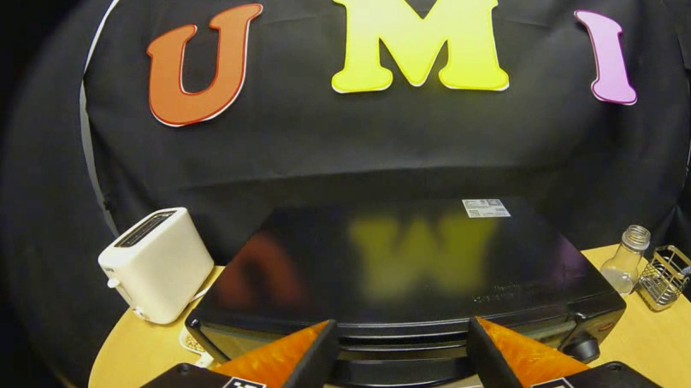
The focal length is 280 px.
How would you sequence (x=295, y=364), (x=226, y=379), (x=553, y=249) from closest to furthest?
(x=226, y=379) < (x=295, y=364) < (x=553, y=249)

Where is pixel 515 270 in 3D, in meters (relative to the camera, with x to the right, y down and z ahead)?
(0.115, 0.060, 0.154)

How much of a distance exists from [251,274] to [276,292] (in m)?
0.035

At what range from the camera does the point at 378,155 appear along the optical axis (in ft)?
1.549

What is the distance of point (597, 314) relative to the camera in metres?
0.096

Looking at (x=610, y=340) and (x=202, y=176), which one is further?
(x=202, y=176)

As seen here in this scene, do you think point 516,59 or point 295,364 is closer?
point 295,364

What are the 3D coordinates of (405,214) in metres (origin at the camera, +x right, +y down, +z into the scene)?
(0.059, 0.023, 0.263)

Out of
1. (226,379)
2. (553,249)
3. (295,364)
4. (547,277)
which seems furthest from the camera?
(553,249)

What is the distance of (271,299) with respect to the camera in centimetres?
16.6

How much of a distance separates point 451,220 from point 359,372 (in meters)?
0.171

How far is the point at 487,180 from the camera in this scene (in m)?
0.455

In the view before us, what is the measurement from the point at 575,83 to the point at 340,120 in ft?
1.588

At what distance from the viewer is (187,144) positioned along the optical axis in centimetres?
50.7

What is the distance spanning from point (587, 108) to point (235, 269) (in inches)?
26.02

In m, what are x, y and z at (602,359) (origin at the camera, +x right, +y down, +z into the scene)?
(0.305, 0.237, 0.159)

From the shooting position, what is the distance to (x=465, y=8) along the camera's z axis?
0.369m

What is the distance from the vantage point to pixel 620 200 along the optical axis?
41.0 cm

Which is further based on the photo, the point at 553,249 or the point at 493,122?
the point at 493,122

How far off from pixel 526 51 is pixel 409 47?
231mm

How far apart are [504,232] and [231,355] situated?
0.252m

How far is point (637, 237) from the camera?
158mm

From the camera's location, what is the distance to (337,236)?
0.786ft
